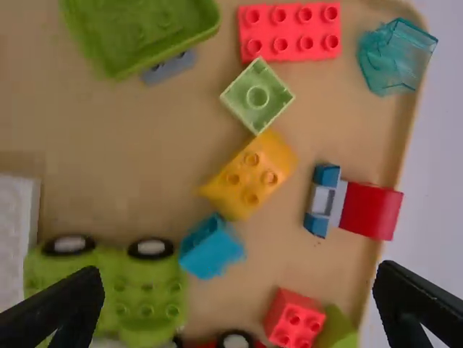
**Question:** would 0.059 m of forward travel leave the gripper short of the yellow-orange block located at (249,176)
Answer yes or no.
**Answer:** Yes

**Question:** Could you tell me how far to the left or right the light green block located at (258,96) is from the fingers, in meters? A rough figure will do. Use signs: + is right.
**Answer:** +0.01

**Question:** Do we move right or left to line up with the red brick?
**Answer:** right

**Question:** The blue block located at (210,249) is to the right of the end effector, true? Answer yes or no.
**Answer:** No

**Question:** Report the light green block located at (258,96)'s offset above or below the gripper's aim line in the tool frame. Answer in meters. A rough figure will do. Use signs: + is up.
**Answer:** +0.04

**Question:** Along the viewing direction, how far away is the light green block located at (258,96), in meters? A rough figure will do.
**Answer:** 0.17

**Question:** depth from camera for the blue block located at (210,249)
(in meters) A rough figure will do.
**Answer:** 0.17

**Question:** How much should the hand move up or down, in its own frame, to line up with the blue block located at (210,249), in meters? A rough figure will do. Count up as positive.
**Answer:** -0.04

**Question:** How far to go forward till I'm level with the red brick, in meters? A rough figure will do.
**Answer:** 0.12

